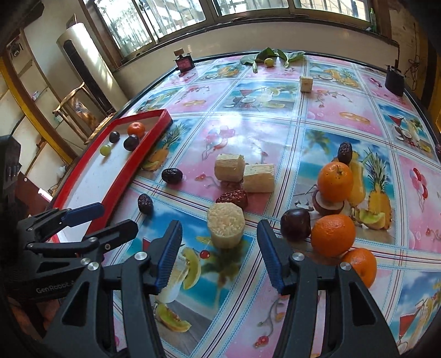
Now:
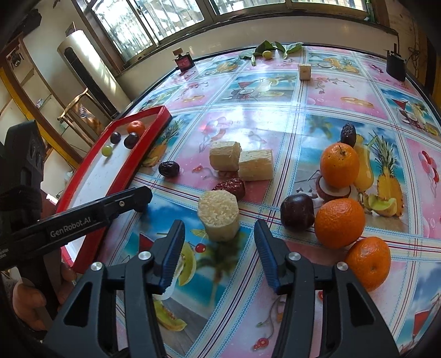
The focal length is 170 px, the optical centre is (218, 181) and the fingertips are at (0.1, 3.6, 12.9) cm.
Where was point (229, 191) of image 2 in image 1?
[234, 202]
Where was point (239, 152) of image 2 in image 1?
[244, 165]
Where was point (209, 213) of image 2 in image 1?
[218, 224]
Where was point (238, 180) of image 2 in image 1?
[242, 191]
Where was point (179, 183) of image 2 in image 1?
[182, 191]
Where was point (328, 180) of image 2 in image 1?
[325, 196]
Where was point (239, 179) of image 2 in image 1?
[243, 190]
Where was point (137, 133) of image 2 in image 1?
[137, 135]
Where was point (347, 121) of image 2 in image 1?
[344, 138]
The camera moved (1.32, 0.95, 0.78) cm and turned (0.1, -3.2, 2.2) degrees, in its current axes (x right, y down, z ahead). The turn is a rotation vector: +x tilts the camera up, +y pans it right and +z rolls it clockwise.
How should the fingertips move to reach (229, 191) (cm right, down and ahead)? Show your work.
Match in image 1: (234, 202)
Lens distortion: small
With the camera's turn undone = (234, 202) rotated by (-0.1, 3.2, -2.2) degrees = (244, 202)
Disparity in x = 244 − 229 = 15 px
Pixels from centre = 244 − 218 = 26 px
Depth = (focal length × move right − pixels from centre × move ahead) / disparity = (170 × 1.32 − 26 × 0.78) / 15 = (224.4 − 20.28) / 15 = 204.12 / 15 = 13.6 cm
Right of the camera = (x − centre x) × depth / focal length = (229 − 218) × 13.6 / 170 = 0.9 cm
Down from the camera = (y − centre y) × depth / focal length = (191 − 181) × 13.6 / 170 = 0.8 cm
From the fingertips = (right, down, depth) − fingertips = (0.9, 0.8, 13.6) − (0.1, 3.6, 12.9) = (0.8, -2.8, 0.7) cm
Between the fingers? no
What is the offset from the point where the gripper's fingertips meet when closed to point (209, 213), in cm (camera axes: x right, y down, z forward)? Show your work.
Match in image 1: (218, 224)
Lens distortion: small
With the camera's turn undone = (218, 224) rotated by (-0.1, 3.2, -2.2) degrees = (229, 224)
Disparity in x = 229 − 209 = 20 px
Pixels from centre = 229 − 218 = 11 px
Depth = (focal length × move right − pixels from centre × move ahead) / disparity = (170 × 1.32 − 11 × 0.78) / 20 = (224.4 − 8.58) / 20 = 215.82 / 20 = 10.8 cm
Right of the camera = (x − centre x) × depth / focal length = (209 − 218) × 10.8 / 170 = -0.6 cm
Down from the camera = (y − centre y) × depth / focal length = (213 − 181) × 10.8 / 170 = 2.0 cm
From the fingertips = (right, down, depth) − fingertips = (-0.6, 2.0, 10.8) − (0.1, 3.6, 12.9) = (-0.7, -1.6, -2.1) cm
Between the fingers? no
